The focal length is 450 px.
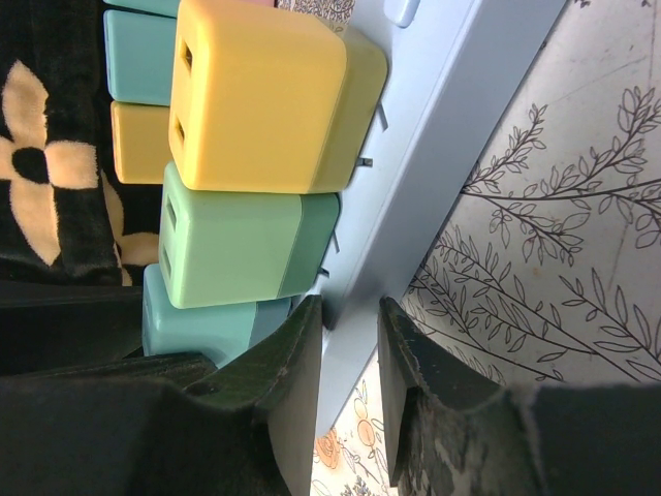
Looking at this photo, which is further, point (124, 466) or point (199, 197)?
point (199, 197)

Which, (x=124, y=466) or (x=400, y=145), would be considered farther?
(x=400, y=145)

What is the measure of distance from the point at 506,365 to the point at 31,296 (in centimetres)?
14.9

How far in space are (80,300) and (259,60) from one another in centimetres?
10.8

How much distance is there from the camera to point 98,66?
1.127ft

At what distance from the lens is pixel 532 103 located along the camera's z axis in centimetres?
10.6

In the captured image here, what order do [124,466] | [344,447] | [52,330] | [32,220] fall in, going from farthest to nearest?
[32,220] → [344,447] → [52,330] → [124,466]

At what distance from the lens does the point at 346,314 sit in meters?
0.143

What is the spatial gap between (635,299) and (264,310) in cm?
10.5

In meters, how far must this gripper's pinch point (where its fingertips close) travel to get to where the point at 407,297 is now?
0.021

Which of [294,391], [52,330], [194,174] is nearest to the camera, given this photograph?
[294,391]

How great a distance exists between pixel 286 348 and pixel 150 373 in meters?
0.064

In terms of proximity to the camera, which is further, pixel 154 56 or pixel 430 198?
pixel 154 56

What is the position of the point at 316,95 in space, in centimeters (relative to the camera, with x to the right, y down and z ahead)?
(-0.3, -3.4, 10.1)

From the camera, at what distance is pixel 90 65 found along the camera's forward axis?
13.35 inches

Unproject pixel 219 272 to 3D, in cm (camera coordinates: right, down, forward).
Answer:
(-3.1, 0.7, 12.6)

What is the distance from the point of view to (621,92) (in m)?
0.088

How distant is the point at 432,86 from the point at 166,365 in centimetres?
11.4

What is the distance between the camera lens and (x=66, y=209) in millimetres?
339

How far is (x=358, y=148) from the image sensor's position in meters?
0.118

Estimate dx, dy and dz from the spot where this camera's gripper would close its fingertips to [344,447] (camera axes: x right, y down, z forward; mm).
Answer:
(0, 72, 55)

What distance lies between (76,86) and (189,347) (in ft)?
0.920

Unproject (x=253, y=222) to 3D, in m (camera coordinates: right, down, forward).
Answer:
(-0.020, -0.007, 0.120)

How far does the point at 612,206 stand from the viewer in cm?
9.1

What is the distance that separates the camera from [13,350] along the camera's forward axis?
6.02 inches

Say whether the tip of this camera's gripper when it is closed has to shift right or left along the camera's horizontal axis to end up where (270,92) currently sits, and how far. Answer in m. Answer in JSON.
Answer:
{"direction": "left", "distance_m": 0.020}

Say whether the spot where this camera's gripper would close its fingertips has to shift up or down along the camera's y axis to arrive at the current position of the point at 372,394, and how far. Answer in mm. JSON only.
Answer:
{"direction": "down", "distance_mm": 39}
